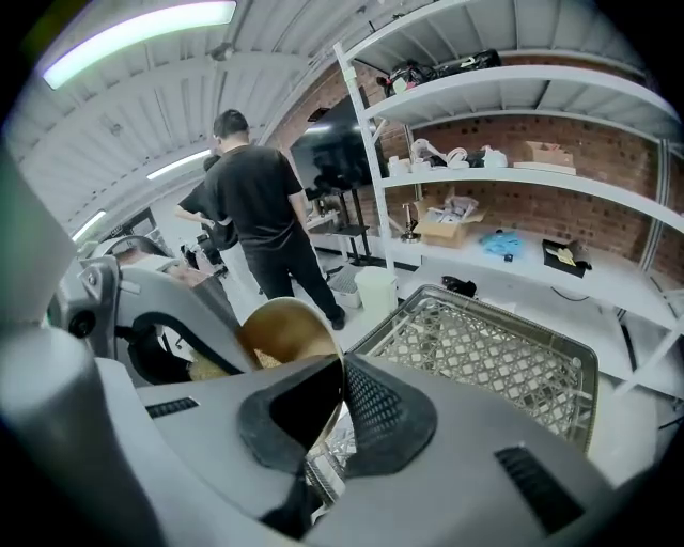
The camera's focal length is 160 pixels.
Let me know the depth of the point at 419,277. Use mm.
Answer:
About 1300 mm.
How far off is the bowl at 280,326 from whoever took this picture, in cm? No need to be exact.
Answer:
About 14 cm.
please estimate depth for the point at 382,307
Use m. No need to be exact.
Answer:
About 1.14 m.
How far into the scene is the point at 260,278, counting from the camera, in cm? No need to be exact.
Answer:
About 93 cm.
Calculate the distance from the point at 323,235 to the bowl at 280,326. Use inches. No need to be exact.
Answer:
About 99 in.
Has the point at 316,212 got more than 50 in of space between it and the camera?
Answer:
Yes.
